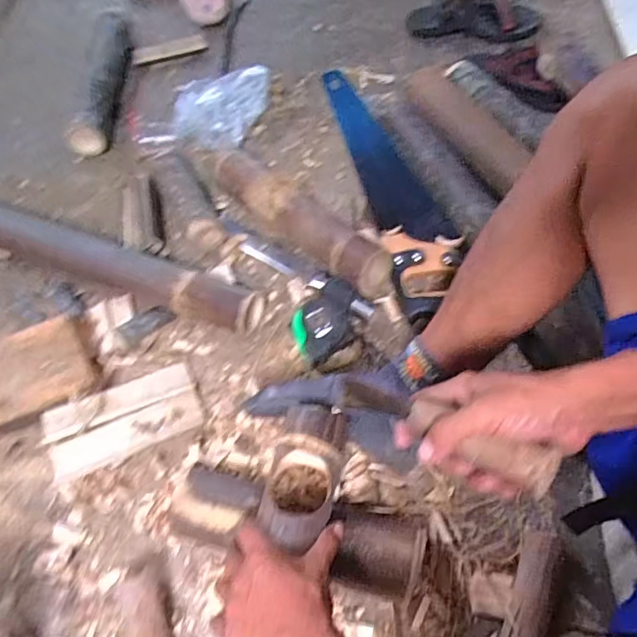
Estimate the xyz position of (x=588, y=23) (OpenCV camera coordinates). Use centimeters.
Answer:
(51.9, -56.4, 97.7)

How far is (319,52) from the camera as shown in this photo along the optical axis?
1075 millimetres

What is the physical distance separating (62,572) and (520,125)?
884mm

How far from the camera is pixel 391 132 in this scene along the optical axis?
82.2cm

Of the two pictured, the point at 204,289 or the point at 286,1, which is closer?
the point at 204,289

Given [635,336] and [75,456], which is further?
[75,456]

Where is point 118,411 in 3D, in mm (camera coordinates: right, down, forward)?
(-253, 118, 640)

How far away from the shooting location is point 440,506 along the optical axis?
23.00 inches

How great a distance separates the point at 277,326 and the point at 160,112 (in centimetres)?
58.8

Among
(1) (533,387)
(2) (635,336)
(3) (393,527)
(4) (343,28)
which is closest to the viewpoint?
(1) (533,387)

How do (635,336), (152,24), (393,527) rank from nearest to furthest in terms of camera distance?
1. (635,336)
2. (393,527)
3. (152,24)

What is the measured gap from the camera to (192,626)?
53.2 cm

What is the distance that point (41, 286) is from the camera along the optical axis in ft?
2.54

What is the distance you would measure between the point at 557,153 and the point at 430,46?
0.67 m

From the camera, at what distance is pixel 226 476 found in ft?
1.95

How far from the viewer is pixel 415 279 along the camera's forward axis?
2.394ft

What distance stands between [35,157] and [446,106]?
0.72 m

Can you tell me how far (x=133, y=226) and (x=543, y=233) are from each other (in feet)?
2.03

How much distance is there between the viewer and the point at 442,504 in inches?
23.05

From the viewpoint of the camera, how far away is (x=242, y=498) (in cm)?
55.6

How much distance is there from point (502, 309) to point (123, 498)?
1.605ft

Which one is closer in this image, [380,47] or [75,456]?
[75,456]

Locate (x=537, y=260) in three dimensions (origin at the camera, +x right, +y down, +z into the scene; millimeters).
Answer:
(210, -55, 479)
